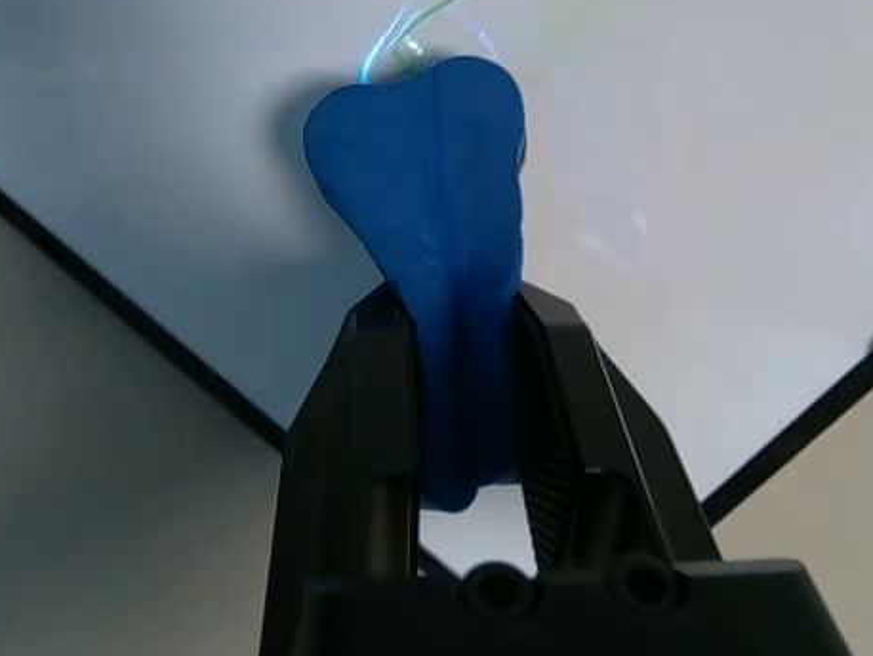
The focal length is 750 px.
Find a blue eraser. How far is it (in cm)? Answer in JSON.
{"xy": [414, 159], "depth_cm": 12.8}
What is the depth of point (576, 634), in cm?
6.1
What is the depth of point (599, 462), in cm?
8.8
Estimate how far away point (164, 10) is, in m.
0.16
